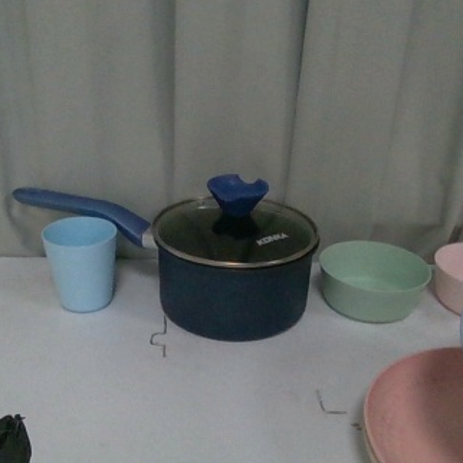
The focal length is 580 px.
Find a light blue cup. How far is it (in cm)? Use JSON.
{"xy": [78, 242], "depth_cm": 62.0}
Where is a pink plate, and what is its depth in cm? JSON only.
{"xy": [430, 424], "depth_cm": 45.5}
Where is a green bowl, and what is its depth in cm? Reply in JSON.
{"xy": [357, 291], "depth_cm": 58.7}
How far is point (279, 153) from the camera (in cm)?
62.2
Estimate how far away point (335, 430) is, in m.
0.464
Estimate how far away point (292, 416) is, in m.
0.480
